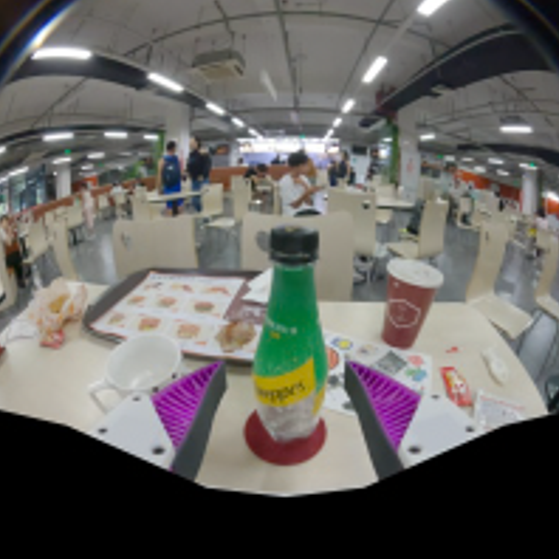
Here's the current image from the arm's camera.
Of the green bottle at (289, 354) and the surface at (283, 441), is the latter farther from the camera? Yes.
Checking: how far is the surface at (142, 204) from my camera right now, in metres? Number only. 2.059
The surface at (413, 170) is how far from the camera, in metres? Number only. 5.207
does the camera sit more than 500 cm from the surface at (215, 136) Yes.
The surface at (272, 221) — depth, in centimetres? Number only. 68.5
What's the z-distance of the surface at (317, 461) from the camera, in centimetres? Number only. 19.8
